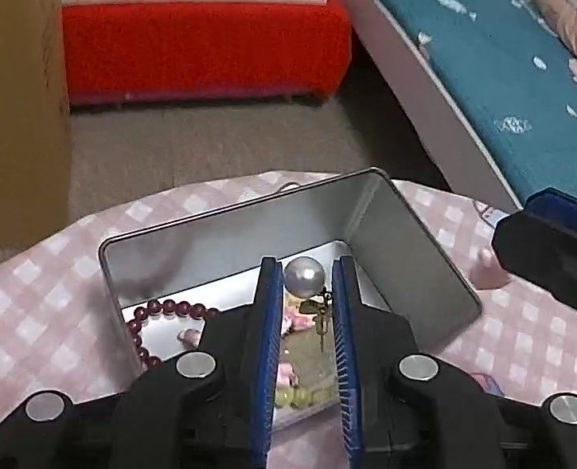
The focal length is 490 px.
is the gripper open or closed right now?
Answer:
mostly closed, with a narrow gap
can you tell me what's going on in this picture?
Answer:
a black and blue gripper is reaching into an open silver tin with beads and other small trinkets in it, with a shiny round bead-like piece between its fingers, and the tin sits on a pink and white checked cloth.
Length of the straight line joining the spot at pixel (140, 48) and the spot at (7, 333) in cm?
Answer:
About 102.1cm
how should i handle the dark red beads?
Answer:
lift gently, don't tug the strand
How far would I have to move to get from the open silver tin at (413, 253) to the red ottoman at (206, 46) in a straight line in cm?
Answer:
About 105.6cm
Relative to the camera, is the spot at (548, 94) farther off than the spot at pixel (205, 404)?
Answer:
Yes
